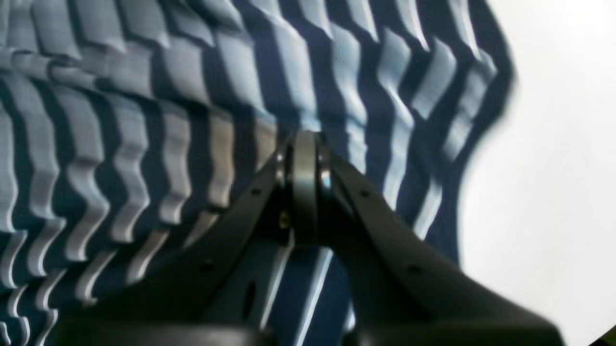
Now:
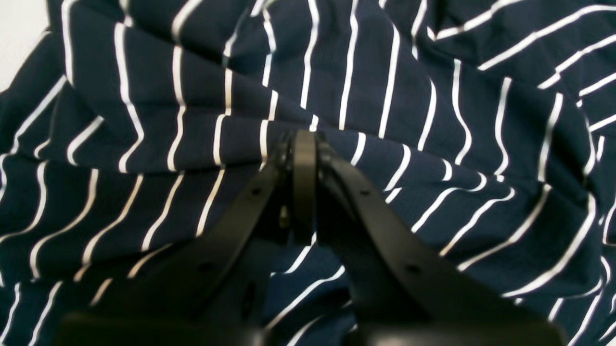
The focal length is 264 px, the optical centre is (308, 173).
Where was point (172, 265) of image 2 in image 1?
on the gripper
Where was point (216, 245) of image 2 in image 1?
on the gripper
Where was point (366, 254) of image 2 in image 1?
on the gripper
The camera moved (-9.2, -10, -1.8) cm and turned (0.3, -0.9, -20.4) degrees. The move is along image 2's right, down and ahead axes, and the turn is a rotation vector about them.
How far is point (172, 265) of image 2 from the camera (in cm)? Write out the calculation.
Same point in image 1: it moves with the camera, so can't triangulate
Depth by eye ~ 5.6 cm
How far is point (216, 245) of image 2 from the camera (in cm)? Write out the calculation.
Same point in image 1: it moves with the camera, so can't triangulate
Depth by eye ~ 6.2 cm
